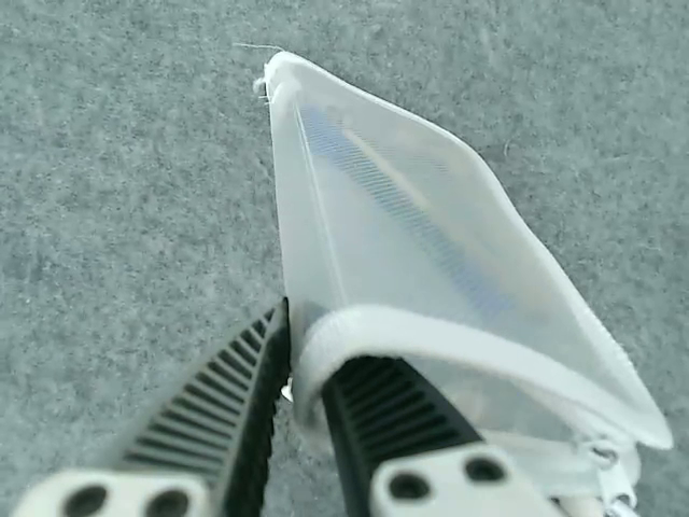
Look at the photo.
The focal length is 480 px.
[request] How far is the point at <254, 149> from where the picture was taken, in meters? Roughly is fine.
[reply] It's roughly 0.26 m from the lens.
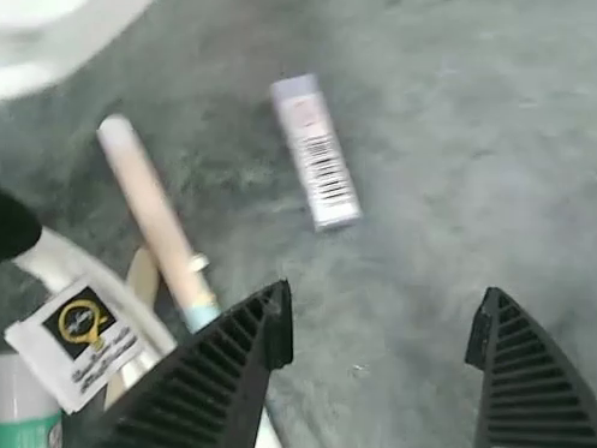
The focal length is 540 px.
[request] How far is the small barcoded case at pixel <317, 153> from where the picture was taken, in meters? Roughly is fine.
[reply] It's roughly 0.21 m from the lens.
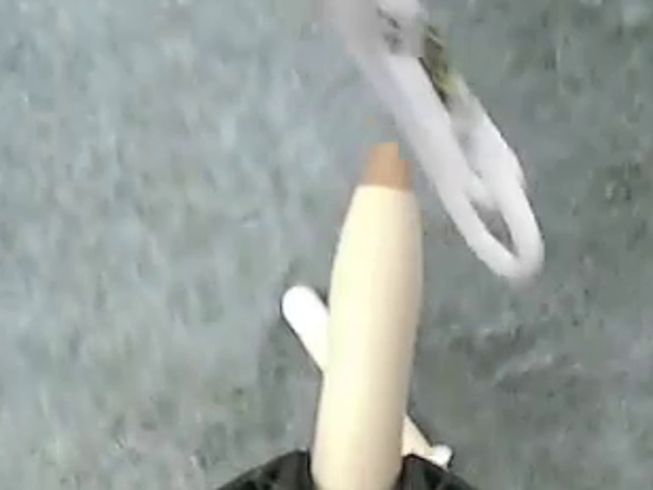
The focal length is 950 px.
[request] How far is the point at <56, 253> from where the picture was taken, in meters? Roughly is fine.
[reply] It's roughly 0.32 m from the lens.
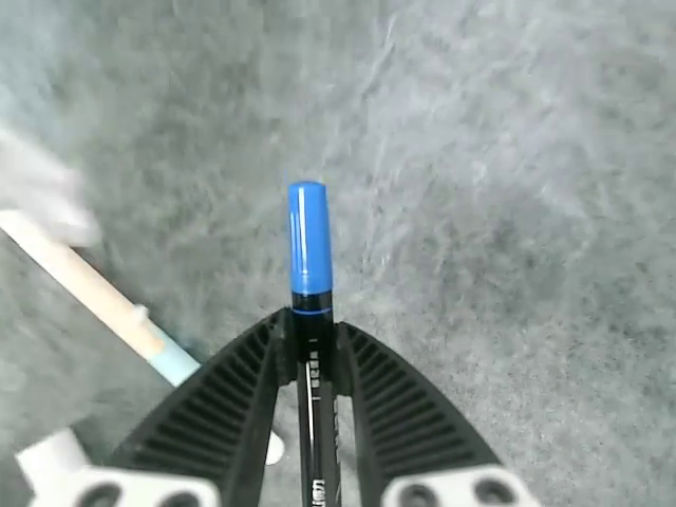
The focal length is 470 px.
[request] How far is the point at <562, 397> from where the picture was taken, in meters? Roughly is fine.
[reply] It's roughly 0.19 m from the lens.
